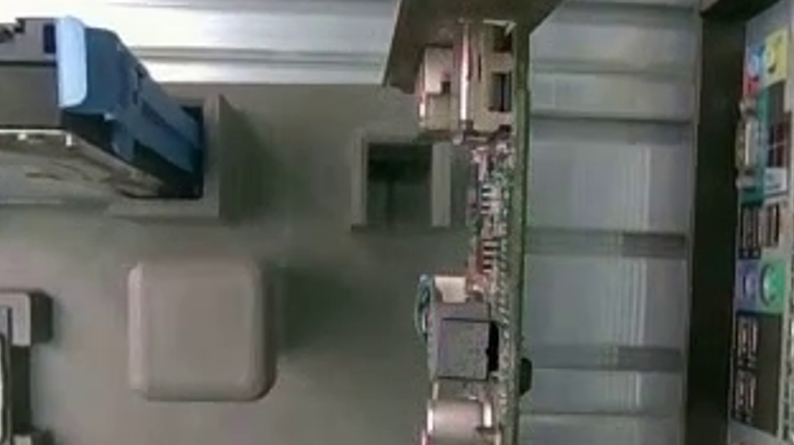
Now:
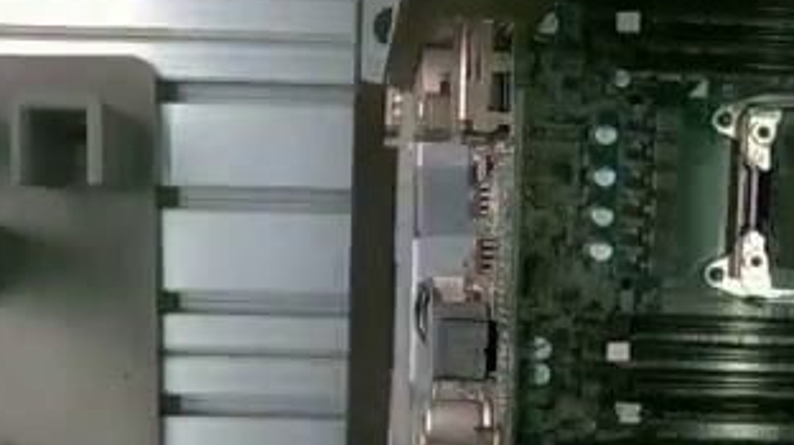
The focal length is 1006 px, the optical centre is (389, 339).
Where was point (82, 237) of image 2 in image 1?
[386, 284]
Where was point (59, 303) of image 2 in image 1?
[358, 356]
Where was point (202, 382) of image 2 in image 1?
hidden
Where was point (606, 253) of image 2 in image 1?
out of view
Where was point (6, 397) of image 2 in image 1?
out of view
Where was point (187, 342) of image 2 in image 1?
hidden
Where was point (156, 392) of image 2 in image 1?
out of view
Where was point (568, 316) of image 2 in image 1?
out of view
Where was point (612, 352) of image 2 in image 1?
out of view
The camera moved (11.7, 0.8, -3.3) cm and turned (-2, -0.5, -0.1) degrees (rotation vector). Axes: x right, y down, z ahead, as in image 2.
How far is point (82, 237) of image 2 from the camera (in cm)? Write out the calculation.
Same point in image 1: (386, 284)
Lens distortion: small
Corrected for the turn = (386, 284) rotated by (2, 0.5, 0.1) degrees = (395, 249)
Parallax in x = 395 − 82 = 313 px
Pixels from centre = 395 − 389 = 6 px
Depth = (focal length × move right − pixels from centre × move ahead) ÷ parallax = (1006 × 11.7 − 6 × (-3.3)) ÷ 313 = (11770.2 − (-19.8)) ÷ 313 = 11790 ÷ 313 = 37.7 cm
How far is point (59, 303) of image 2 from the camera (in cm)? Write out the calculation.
Same point in image 1: (358, 356)
Lens distortion: small
Corrected for the turn = (358, 356) rotated by (2, 0.5, 0.1) degrees = (367, 321)
Parallax in x = 367 − 59 = 308 px
Pixels from centre = 367 − 389 = -22 px
Depth = (focal length × move right − pixels from centre × move ahead) ÷ parallax = (1006 × 11.7 − (-22) × (-3.3)) ÷ 308 = (11770.2 − 72.6) ÷ 308 = 11697.6 ÷ 308 = 38.0 cm
